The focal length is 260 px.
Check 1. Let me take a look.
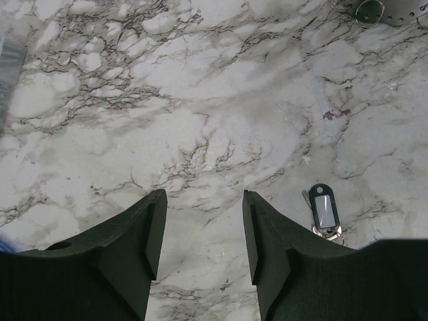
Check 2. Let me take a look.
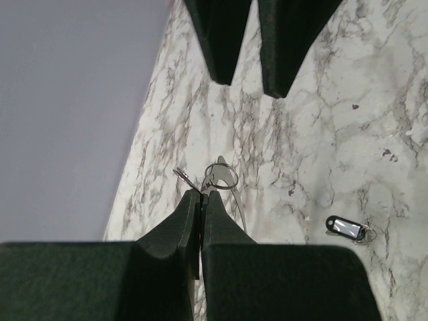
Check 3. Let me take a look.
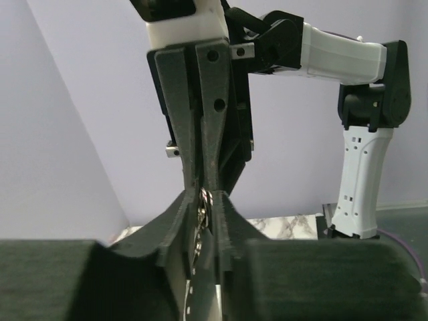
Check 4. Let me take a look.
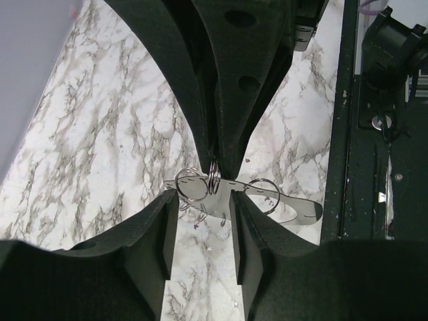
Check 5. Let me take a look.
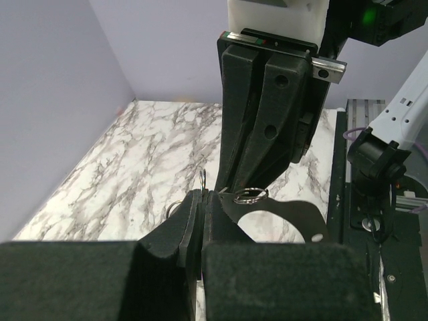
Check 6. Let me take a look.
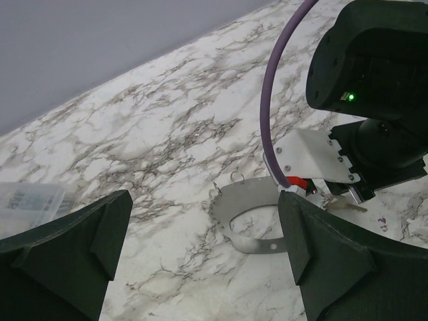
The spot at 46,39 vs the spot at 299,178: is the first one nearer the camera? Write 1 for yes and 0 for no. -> 0
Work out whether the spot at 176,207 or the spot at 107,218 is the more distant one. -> spot at 176,207
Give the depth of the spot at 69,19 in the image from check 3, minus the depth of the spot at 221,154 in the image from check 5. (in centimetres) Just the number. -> 58.0
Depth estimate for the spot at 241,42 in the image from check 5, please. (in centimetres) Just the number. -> 15.7
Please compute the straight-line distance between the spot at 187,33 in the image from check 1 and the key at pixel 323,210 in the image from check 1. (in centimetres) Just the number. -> 23.0
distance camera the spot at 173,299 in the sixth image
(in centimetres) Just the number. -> 34.1
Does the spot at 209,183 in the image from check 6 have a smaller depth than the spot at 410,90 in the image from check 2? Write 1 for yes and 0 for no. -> 0
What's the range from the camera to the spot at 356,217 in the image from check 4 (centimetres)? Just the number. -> 41.6
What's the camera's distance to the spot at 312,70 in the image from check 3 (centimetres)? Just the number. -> 33.3
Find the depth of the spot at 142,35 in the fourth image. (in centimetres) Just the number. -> 8.5
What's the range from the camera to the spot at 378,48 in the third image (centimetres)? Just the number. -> 37.4
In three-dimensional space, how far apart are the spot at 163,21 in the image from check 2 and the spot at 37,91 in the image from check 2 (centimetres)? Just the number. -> 41.8
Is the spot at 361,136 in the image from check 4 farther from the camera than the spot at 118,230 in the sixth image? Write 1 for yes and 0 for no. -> 1
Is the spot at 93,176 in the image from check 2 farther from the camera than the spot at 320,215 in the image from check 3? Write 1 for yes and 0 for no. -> 0
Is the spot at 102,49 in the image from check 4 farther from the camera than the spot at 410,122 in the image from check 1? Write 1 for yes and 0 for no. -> 1
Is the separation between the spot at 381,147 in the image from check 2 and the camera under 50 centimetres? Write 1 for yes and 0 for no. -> 1
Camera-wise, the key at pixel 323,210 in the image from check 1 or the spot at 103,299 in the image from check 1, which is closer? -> spot at 103,299 in the image from check 1
